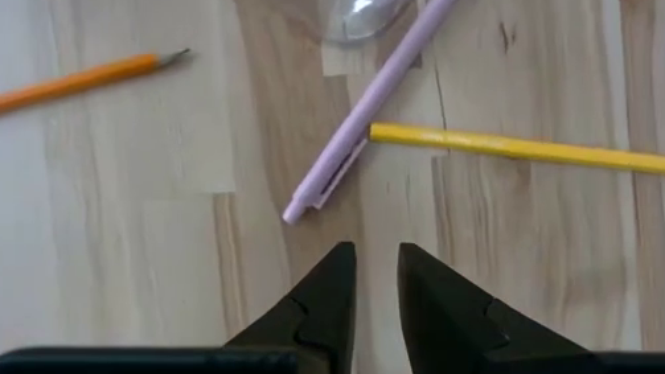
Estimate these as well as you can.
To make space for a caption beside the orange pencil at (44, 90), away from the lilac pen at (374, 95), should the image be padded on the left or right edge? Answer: left
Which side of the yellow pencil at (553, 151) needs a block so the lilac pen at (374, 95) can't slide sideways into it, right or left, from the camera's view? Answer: left
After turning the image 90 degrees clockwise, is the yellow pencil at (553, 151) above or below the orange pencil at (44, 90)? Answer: below
